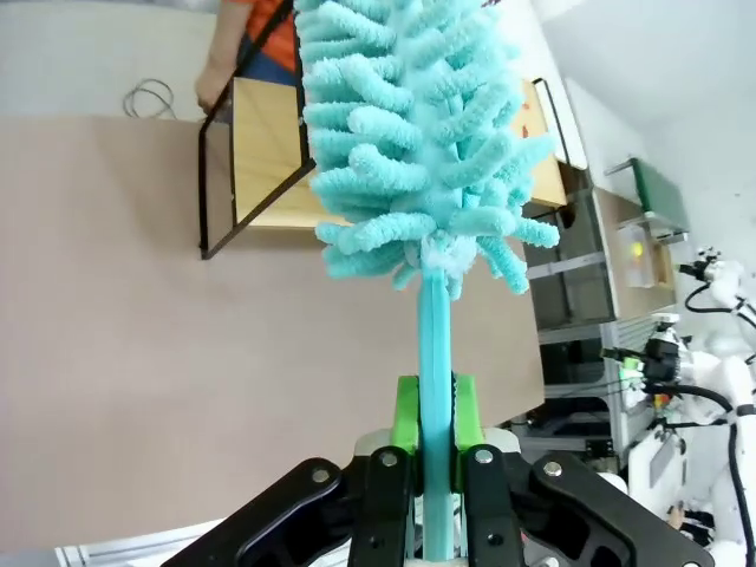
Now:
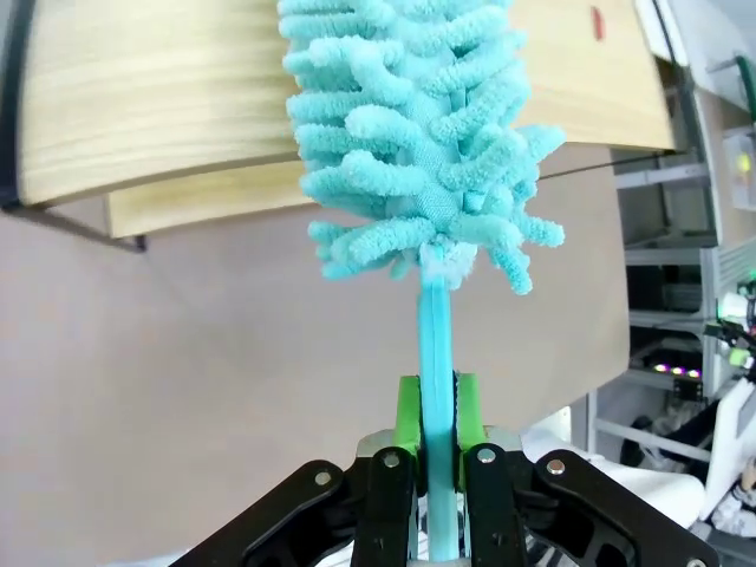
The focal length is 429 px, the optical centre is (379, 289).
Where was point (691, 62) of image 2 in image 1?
[591, 165]
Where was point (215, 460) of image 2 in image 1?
[241, 438]
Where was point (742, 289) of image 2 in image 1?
[641, 357]
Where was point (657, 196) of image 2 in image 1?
[560, 290]
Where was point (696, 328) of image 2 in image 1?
[601, 393]
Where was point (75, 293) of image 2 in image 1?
[144, 283]
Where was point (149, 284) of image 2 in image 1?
[206, 286]
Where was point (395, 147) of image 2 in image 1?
moved
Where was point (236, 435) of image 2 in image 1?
[260, 417]
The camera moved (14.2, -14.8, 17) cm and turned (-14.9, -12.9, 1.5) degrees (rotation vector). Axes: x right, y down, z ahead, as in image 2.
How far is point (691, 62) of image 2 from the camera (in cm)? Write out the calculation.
Match in image 1: (591, 165)
Lens distortion: too large to triangulate
Depth ≈ 109.8 cm
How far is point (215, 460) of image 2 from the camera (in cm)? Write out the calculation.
Match in image 1: (241, 438)
Lens distortion: too large to triangulate
Depth ≈ 46.8 cm
